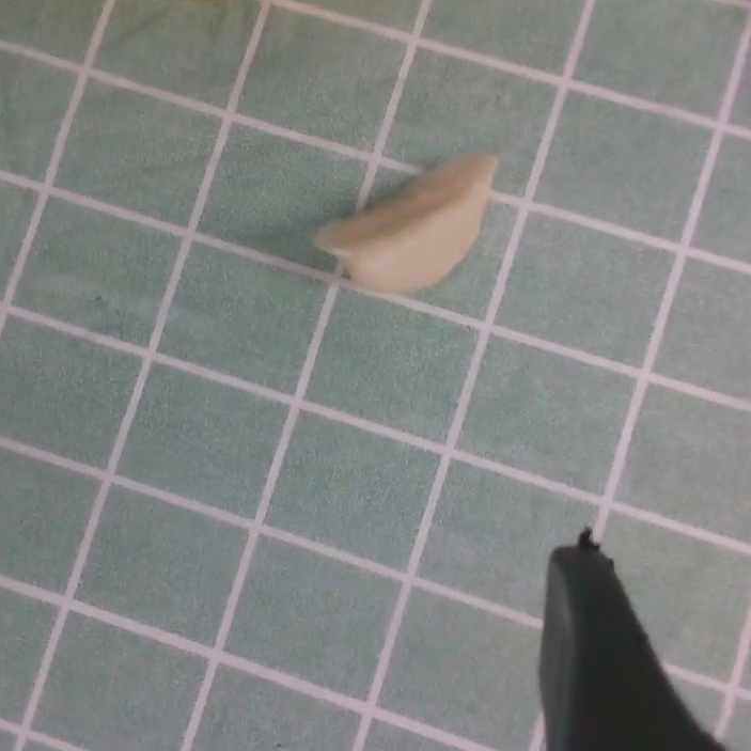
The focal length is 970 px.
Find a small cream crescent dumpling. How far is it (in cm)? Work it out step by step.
Location: (401, 245)
Edges: (401, 193), (445, 275)
Size in the image = sqrt((445 - 401)^2 + (275 - 193)^2) = 93 px
Physical size ≈ 2.8 cm
Distance from the camera = focal length * physical size / size in the image = 970 * 2.8 / 93 = 29.2 cm
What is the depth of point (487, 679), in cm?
28.8
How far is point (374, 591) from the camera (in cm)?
29.2
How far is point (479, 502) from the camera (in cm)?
29.2
